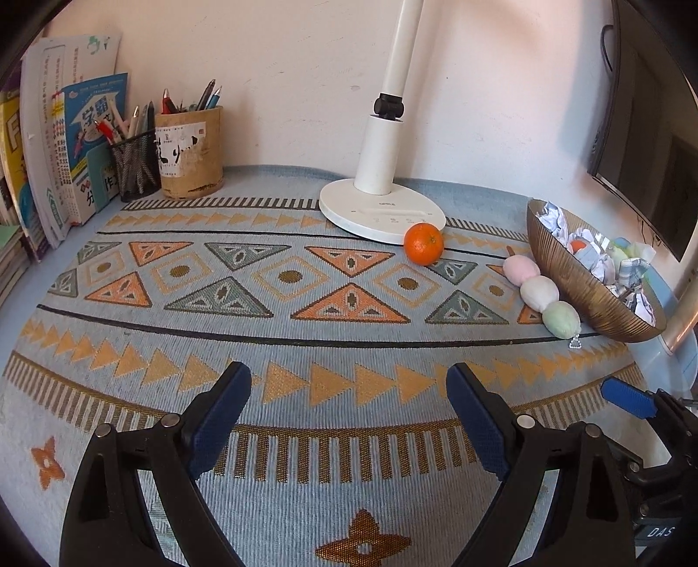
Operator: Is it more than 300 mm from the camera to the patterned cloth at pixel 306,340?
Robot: no
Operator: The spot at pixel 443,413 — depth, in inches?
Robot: about 5.7 in
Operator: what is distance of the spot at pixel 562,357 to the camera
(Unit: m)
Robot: about 0.187 m
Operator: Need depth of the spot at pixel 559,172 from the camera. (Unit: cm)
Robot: about 36.6 cm
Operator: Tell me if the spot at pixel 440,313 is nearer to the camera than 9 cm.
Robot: no
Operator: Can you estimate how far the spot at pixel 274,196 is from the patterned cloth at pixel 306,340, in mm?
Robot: about 227 mm
